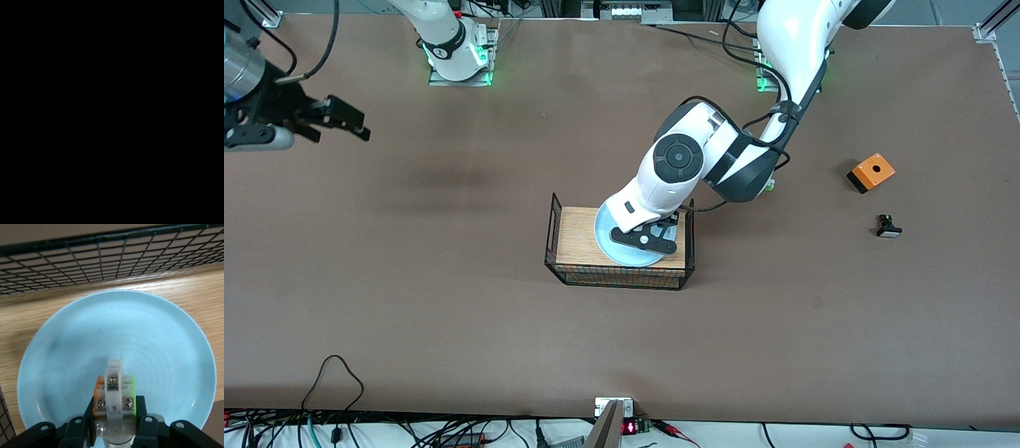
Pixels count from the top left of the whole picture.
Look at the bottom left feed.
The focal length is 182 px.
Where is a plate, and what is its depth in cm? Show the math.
Pixel: (72, 364)
Opposite edges: (22, 359), (214, 359)
Span in pixels = 214 − 22 = 192 px
Real span ≈ 17.7 cm
Depth = focal length × real span ÷ span in pixels = 182 × 17.7 ÷ 192 = 16.8 cm
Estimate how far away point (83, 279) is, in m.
0.157
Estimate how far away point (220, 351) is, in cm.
19.7
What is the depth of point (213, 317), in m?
0.189
